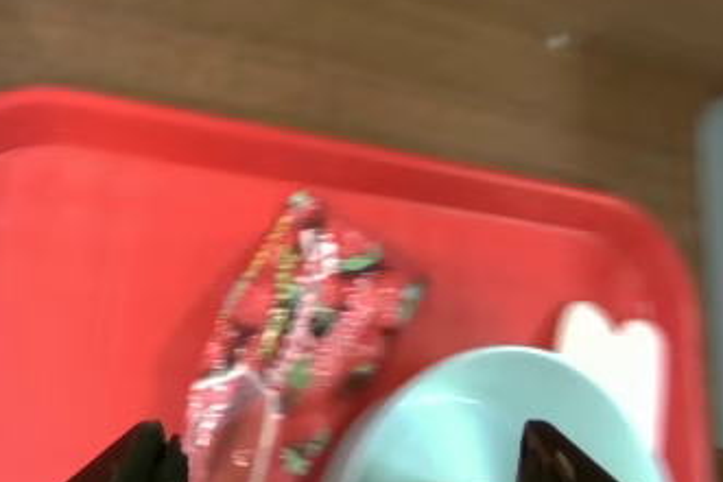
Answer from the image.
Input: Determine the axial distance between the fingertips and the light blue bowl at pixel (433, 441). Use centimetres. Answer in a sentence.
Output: To be level with the light blue bowl at pixel (433, 441), the gripper must still advance 10.4 cm.
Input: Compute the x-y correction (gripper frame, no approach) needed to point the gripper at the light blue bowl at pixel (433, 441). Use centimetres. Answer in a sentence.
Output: To line the gripper up with the light blue bowl at pixel (433, 441) in its own frame, it should move 2.8 cm right and 10.0 cm down.
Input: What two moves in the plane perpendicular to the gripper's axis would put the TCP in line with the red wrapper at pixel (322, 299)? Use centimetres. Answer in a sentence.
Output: The alignment correction needed for the red wrapper at pixel (322, 299) in the gripper frame is 0.9 cm left and 6.2 cm down.
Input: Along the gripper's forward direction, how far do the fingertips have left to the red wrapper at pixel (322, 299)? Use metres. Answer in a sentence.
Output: Along where the gripper points, the separation between its tips and the red wrapper at pixel (322, 299) is 0.131 m.
